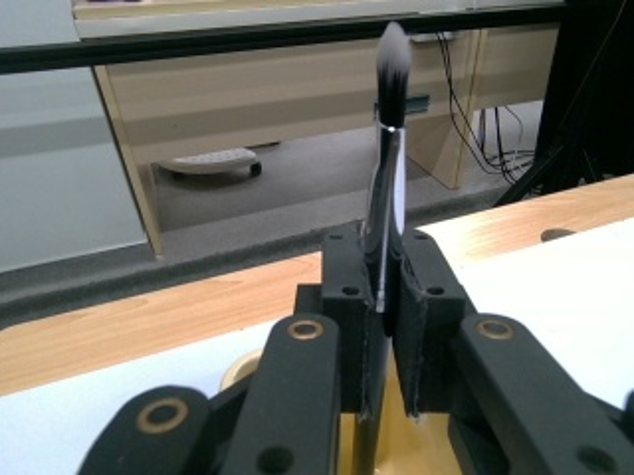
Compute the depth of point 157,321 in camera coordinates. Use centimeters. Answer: 37.0 cm
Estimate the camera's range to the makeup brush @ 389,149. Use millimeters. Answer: 86 mm
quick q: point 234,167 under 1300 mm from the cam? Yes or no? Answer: No
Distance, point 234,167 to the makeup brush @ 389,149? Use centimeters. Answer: 177.8 cm
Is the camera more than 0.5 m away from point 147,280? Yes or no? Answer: Yes
